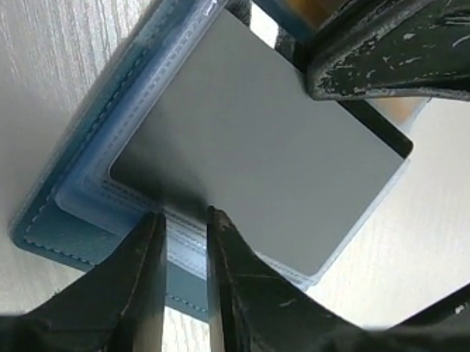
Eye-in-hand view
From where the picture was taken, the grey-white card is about 15 centimetres away.
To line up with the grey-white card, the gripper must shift right.
